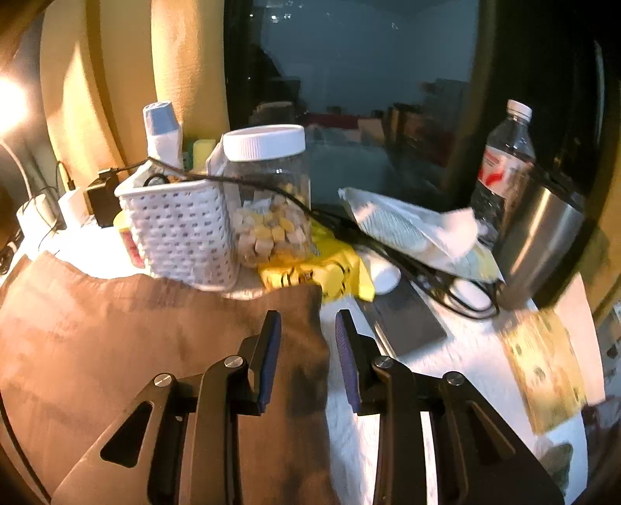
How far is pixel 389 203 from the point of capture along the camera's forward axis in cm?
20.9

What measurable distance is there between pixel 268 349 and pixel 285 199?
0.113m

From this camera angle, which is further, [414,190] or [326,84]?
[414,190]

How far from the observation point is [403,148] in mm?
431

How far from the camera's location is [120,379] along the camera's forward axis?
123mm

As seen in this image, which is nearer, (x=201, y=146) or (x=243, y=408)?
(x=243, y=408)

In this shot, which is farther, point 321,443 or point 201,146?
point 201,146

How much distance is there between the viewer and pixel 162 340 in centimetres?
15.9

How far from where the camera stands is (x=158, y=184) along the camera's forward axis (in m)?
0.149

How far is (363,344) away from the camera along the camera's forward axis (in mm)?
91

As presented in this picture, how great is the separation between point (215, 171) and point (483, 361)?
27.7 centimetres

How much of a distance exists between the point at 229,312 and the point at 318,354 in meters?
0.082

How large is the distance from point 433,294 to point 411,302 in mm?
29

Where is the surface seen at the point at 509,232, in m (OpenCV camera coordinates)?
(0.224, -0.024, 0.196)

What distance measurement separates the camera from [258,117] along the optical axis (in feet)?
1.215

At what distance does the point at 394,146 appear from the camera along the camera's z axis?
1.413 ft

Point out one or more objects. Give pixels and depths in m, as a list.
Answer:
- white basket [179, 237]: 0.176 m

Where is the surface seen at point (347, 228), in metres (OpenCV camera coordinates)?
(0.036, -0.022, 0.216)
